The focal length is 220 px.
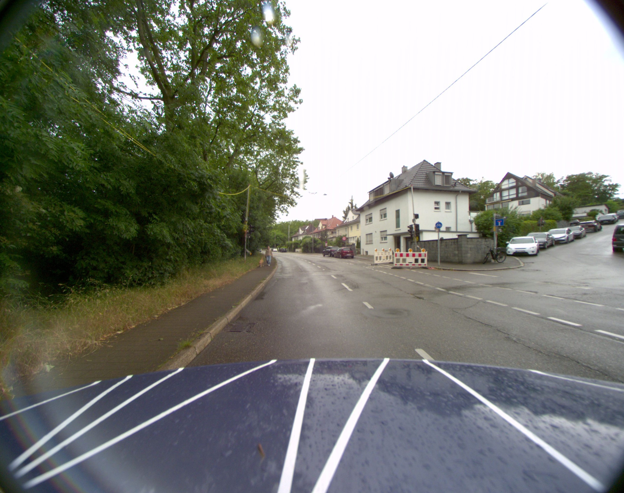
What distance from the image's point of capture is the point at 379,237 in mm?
30171

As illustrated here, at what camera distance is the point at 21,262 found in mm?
4431

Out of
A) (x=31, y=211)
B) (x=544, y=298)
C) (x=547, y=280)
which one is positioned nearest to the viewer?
(x=31, y=211)

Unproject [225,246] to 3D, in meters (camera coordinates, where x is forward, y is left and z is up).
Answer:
(9.74, 3.91, 0.09)

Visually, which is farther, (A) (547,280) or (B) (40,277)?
(A) (547,280)

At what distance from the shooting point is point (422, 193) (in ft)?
79.3

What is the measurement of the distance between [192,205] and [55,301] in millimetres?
4573

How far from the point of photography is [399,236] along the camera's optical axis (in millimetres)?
25406

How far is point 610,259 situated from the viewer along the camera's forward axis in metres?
13.6

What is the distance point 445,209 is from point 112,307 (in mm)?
28426

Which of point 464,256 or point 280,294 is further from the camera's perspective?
point 464,256

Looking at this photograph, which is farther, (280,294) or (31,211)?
(280,294)

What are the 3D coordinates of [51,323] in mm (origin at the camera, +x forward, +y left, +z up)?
(3843, 4586, -1314)

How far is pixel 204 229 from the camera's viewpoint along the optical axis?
919 centimetres

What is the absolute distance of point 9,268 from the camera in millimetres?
3444

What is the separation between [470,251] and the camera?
14.2 metres

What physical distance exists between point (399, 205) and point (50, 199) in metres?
26.4

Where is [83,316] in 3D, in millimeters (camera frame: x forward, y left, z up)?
(3634, 3817, -1115)

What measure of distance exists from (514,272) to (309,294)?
11208mm

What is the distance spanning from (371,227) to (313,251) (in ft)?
81.0

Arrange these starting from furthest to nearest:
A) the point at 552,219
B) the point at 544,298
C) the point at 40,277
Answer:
the point at 552,219
the point at 544,298
the point at 40,277

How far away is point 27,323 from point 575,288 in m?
14.5

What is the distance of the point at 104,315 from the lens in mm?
3570
